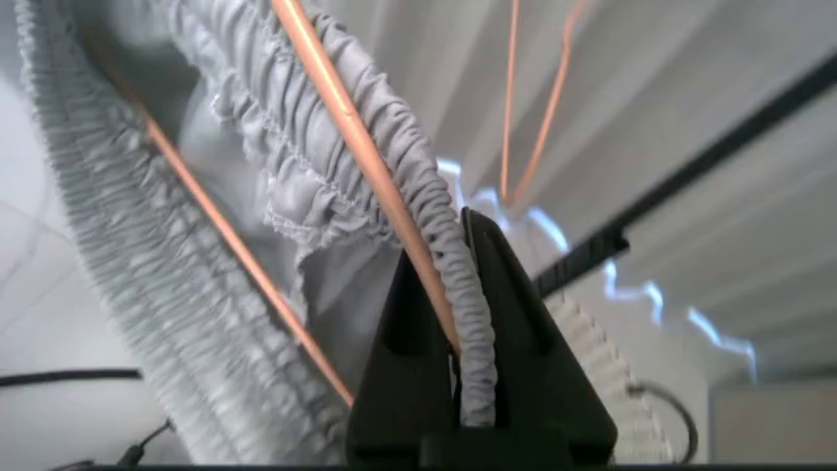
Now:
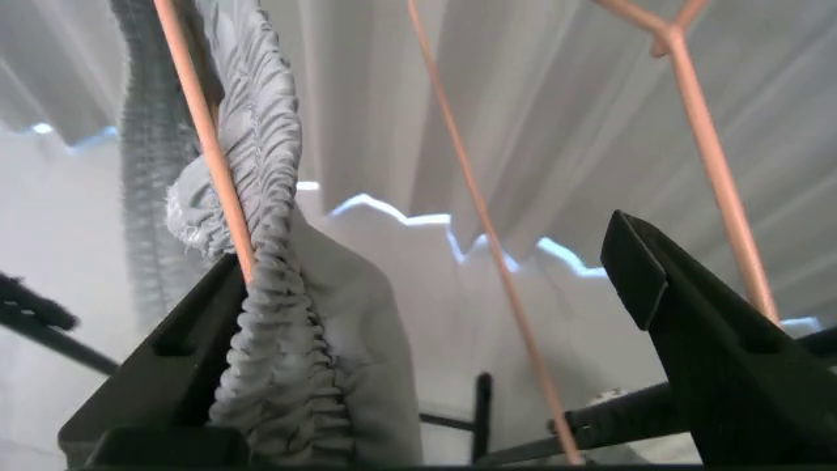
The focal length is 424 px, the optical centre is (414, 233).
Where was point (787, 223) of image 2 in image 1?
[744, 231]
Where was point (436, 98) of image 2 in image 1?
[480, 45]
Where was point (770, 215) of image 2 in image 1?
[731, 220]
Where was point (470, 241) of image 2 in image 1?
[471, 192]
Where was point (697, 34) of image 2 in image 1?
[704, 34]
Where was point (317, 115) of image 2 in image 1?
[375, 38]
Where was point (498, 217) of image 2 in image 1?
[504, 174]
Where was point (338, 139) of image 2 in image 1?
[386, 65]
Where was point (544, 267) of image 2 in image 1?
[532, 235]
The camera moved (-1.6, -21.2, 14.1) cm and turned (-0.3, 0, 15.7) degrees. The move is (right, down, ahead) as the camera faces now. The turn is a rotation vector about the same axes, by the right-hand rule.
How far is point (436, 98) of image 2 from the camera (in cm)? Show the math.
Same point in image 1: (480, 45)
Lens distortion: small
With the camera's turn undone = (480, 45) rotated by (0.3, 0, -15.7) degrees = (426, 31)
Shift in y = 31 - 98 = -67 px
Pixels from centre = 31 - 233 = -202 px
Depth = (focal length × move down - pixels from centre × move ahead) / shift = (424 × (-21.2) - (-202) × 14.1) / (-67) = (-8988.8 - (-2848.2)) / (-67) = -6140.6 / (-67) = 91.7 cm
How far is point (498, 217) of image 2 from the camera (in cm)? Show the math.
Same point in image 1: (504, 174)
Lens distortion: small
With the camera's turn undone = (504, 174) rotated by (0.3, 0, -15.7) degrees = (484, 150)
Shift in y = 150 - 217 = -67 px
Pixels from centre = 150 - 233 = -83 px
Depth = (focal length × move down - pixels from centre × move ahead) / shift = (424 × (-21.2) - (-83) × 14.1) / (-67) = (-8988.8 - (-1170.3)) / (-67) = -7818.5 / (-67) = 116.7 cm
